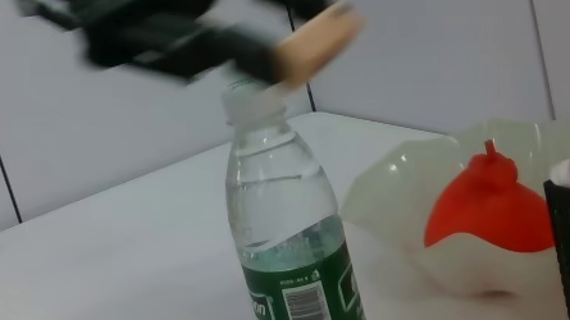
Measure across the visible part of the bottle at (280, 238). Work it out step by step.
True span ≈ 5.7 cm
Endpoints: (237, 249), (341, 224)
Apparent span = √((341 - 237)² + (249 - 224)²) = 107 px
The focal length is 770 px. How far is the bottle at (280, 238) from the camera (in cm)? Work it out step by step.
Depth = focal length · true span / apparent span = 770 · 5.7 / 107 = 41.0 cm
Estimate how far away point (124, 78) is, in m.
0.939
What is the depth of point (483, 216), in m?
0.483
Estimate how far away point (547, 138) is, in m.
0.586
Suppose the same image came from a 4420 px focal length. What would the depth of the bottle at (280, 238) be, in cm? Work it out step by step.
Depth = focal length · true span / apparent span = 4420 · 5.7 / 107 = 235.5 cm
